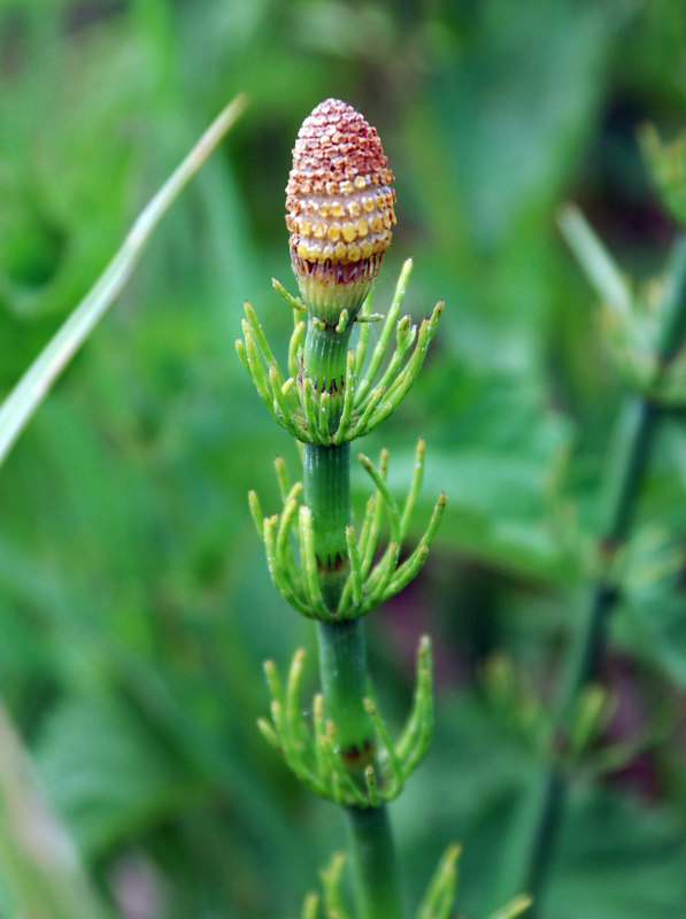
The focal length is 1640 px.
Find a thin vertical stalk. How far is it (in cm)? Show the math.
Position in the image: (345, 635)
Endpoints: (313, 323), (372, 916)
Size in the image = √((372 - 313)² + (916 - 323)²) = 596 px
Real size ≈ 5.4 cm
Distance = focal length × real size / size in the image = 1640 × 5.4 / 596 = 14.9 cm
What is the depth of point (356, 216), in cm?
13.1
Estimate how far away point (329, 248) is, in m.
0.131
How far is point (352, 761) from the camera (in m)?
0.152
